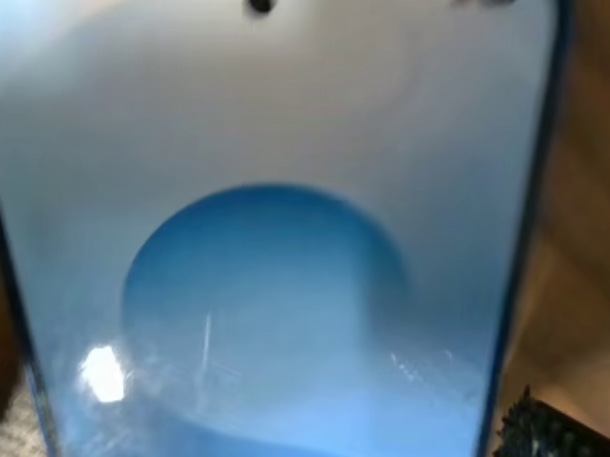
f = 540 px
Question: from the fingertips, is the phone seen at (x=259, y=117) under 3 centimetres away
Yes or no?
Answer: no

